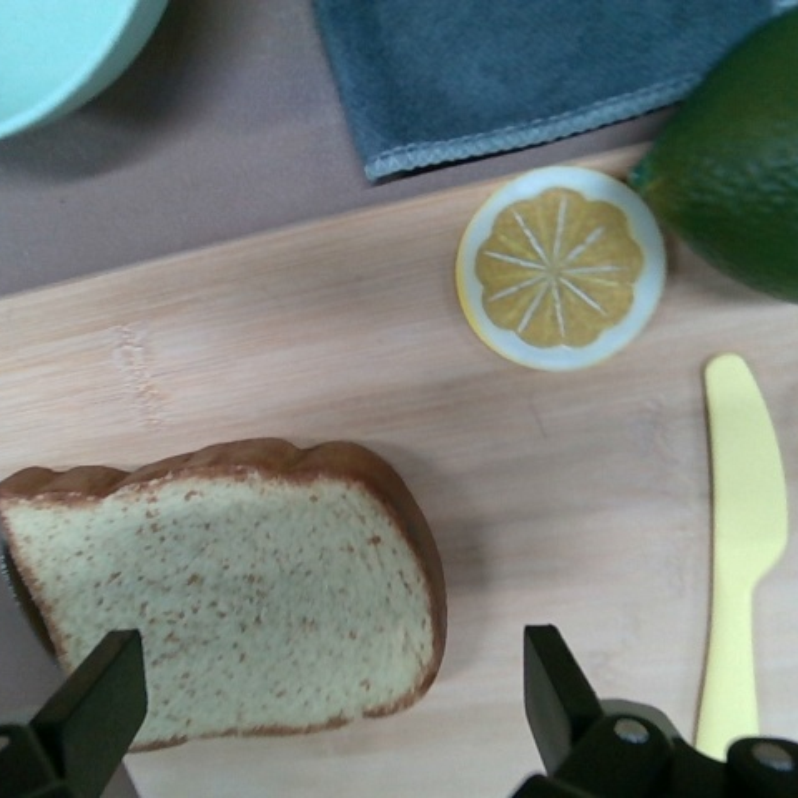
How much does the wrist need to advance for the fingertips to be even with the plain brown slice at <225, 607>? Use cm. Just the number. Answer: 5.7
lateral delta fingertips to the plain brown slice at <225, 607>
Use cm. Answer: 4.1 to the left
